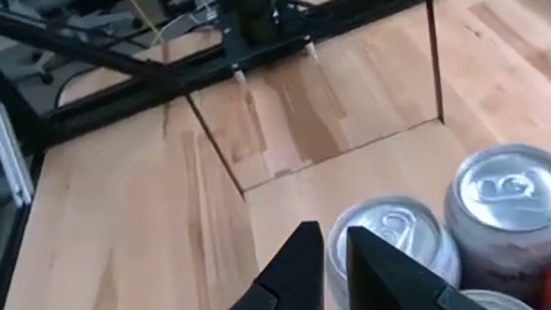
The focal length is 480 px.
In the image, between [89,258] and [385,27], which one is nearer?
[89,258]

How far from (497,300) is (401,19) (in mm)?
541

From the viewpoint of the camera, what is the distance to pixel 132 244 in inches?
20.39

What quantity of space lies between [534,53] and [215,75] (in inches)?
16.29

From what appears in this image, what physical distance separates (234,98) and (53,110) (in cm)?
30.4

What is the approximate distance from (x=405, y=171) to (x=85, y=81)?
609mm

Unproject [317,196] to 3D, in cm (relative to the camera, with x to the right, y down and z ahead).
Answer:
(3.9, 3.7, 42.3)

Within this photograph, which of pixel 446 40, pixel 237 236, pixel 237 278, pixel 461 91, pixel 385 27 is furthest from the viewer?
pixel 385 27

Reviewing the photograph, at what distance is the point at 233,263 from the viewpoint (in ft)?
1.497

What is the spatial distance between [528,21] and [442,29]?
4.05 inches

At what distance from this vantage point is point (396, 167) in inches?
16.40

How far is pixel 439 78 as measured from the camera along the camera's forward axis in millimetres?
527

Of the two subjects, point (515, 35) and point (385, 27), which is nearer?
point (515, 35)

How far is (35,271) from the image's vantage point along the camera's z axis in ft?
1.764

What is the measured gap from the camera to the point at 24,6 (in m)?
2.631

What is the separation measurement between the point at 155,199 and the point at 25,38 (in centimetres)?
26.8

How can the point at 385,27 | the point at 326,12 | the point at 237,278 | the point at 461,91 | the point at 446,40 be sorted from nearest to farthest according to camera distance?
the point at 237,278
the point at 461,91
the point at 446,40
the point at 385,27
the point at 326,12

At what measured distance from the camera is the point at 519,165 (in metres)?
0.228

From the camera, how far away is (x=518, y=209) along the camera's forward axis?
211mm

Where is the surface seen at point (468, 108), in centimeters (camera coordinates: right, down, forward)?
(20.8, -5.0, 49.8)

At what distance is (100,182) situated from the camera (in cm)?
61.9

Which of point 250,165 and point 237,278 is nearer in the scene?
point 237,278

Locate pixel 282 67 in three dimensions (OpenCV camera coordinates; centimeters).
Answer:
(1.2, -12.2, 66.8)
